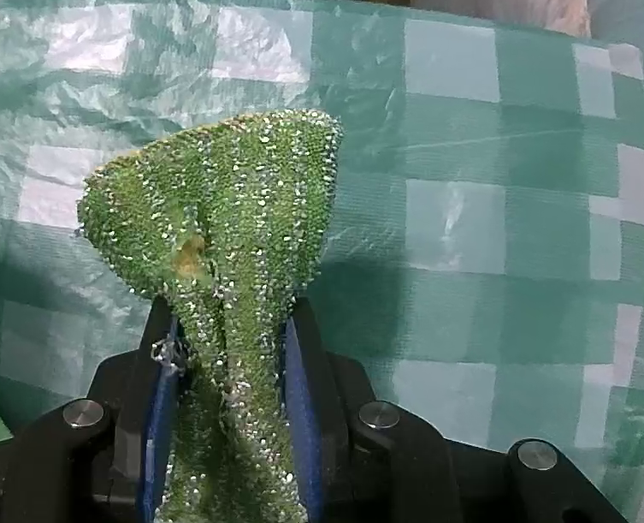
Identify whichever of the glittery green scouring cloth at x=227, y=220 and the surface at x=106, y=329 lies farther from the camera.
My answer is the surface at x=106, y=329.

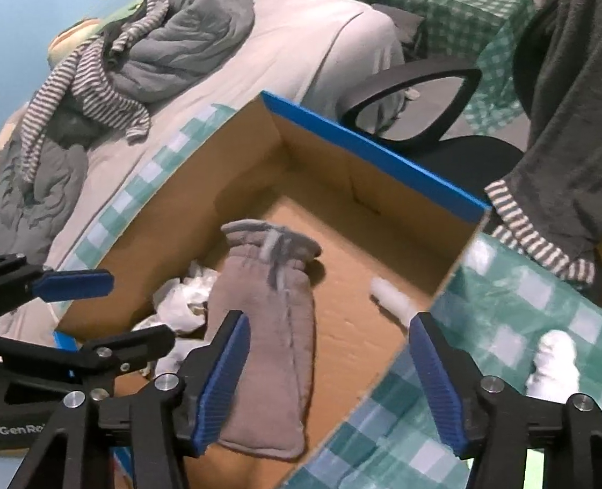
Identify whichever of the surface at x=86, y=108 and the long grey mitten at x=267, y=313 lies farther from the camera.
My answer is the surface at x=86, y=108.

